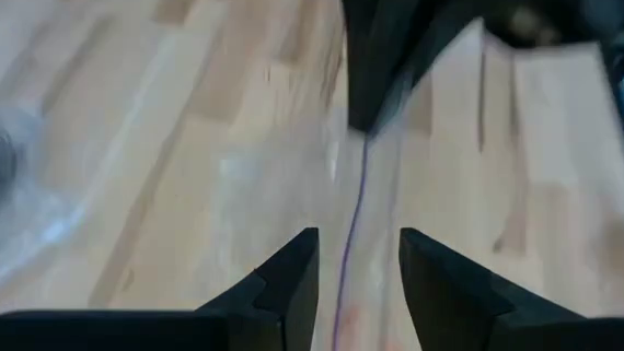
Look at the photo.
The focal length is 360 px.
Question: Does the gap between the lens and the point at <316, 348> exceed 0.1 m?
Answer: Yes

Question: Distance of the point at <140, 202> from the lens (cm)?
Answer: 27.7 cm

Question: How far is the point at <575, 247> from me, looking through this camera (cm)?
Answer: 28.4 cm

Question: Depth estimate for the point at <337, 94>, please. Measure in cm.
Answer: 34.4 cm

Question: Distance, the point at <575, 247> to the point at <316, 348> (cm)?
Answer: 22.7 cm

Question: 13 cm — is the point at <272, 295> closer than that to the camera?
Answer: Yes

